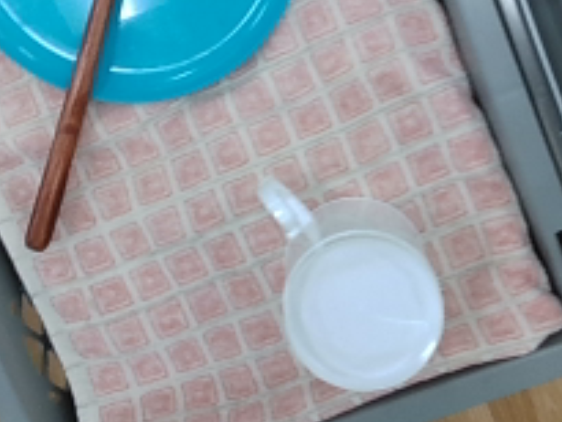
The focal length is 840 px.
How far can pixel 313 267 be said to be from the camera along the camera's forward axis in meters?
0.345

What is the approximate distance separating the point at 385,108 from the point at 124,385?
0.651 ft

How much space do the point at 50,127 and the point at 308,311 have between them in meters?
0.169

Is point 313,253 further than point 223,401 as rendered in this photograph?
No

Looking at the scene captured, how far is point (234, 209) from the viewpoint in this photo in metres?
0.415

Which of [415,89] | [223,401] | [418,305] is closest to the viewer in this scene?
[418,305]

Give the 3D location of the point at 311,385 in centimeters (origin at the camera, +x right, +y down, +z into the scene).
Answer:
(1.5, 8.8, 42.4)

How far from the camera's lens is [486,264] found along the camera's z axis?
1.330ft

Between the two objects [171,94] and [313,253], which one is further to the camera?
[171,94]

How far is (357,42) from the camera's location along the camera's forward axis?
1.323 ft

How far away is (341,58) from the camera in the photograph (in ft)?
1.333

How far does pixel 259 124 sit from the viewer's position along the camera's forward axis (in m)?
0.413

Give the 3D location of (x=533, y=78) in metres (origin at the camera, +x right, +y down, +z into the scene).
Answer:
(0.112, -0.059, 0.371)

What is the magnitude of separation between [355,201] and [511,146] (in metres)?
0.079

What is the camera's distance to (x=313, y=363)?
34.5 centimetres

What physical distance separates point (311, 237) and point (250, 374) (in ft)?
0.348

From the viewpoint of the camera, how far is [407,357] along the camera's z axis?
34.1 cm

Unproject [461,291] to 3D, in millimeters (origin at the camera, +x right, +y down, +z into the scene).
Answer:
(90, 40, 413)

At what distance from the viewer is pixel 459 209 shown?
0.408 m

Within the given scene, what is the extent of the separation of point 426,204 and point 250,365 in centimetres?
12.2

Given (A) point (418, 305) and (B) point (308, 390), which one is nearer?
(A) point (418, 305)

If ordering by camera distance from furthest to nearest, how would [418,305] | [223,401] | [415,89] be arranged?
[223,401], [415,89], [418,305]

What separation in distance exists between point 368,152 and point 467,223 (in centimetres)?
6.0
